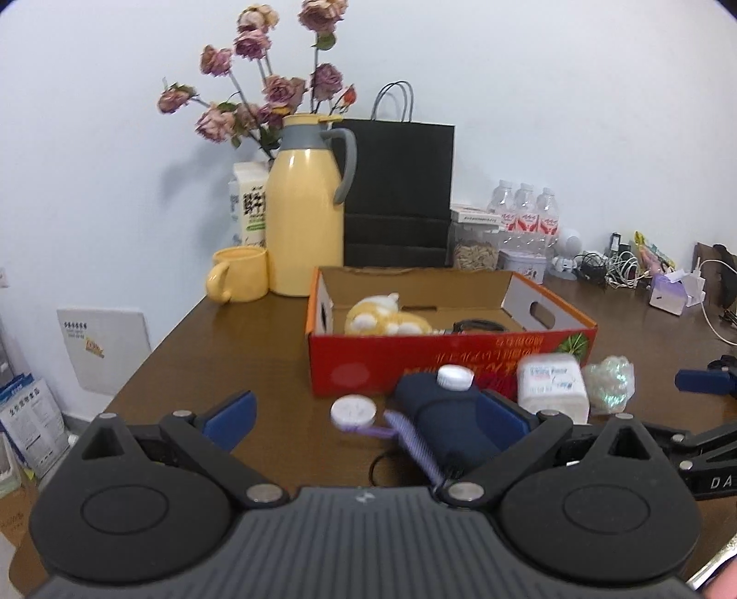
> If a scanner read this picture from top to bottom, which of the white cap near <454, 377> or the yellow mug would get scanned last? Answer in JSON.
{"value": "the white cap"}
> If the picture loses rows of pixels from its top, does the yellow jug outlast the white cap near <454, 377>? Answer in JSON.
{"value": "no"}
> If this photo were flipped top-to-bottom, would the white cap near <454, 377> be to the right or left of the yellow jug? Answer in JSON.
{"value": "right"}
> Suppose the right side of the image were blacked out. Would the yellow mug be hidden? Answer in JSON.
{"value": "no"}
> A bar sliding in from the left side of the image would reach which one last, the yellow jug or the white cap near <454, 377>? Answer in JSON.
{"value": "the white cap"}
